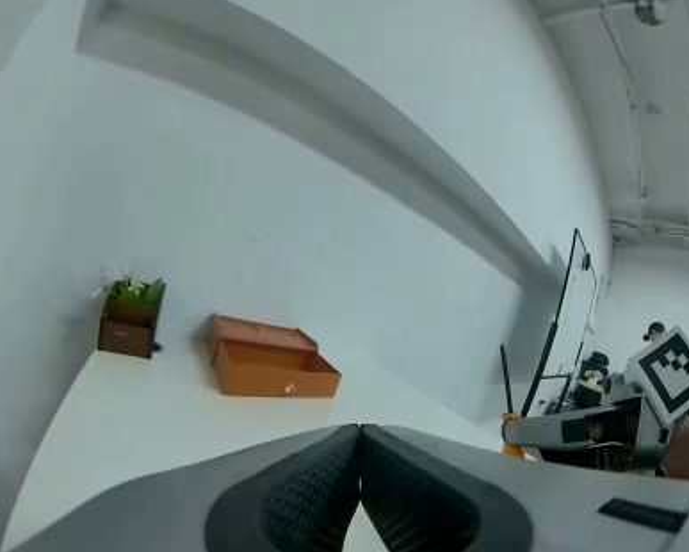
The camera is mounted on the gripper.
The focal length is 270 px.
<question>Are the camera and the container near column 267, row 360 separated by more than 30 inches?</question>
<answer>no</answer>
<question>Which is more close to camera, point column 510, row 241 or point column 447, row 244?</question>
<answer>point column 447, row 244</answer>
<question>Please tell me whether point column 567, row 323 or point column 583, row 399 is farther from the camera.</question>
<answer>point column 583, row 399</answer>
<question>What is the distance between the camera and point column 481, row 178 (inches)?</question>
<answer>37.6 inches</answer>
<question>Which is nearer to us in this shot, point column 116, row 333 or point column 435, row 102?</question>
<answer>point column 116, row 333</answer>
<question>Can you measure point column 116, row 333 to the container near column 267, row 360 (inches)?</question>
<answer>12.9 inches</answer>
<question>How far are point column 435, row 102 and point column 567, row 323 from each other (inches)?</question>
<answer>66.8 inches</answer>
